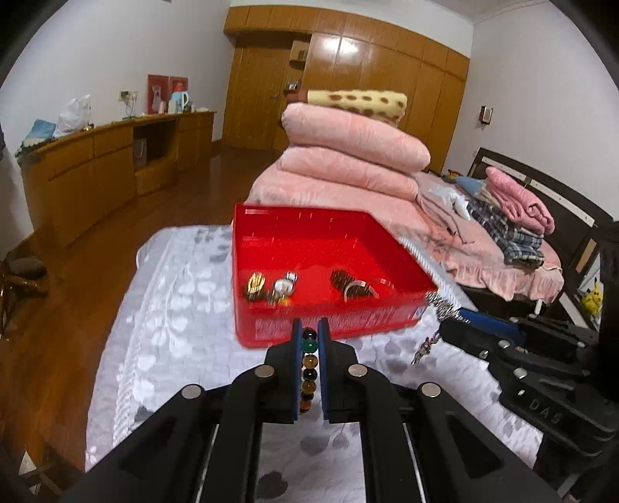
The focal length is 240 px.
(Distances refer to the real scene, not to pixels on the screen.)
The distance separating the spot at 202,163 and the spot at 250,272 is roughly 102 in.
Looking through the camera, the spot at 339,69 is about 93 in away.
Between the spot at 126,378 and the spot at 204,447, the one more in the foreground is the spot at 204,447.
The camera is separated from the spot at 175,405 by 2 in.
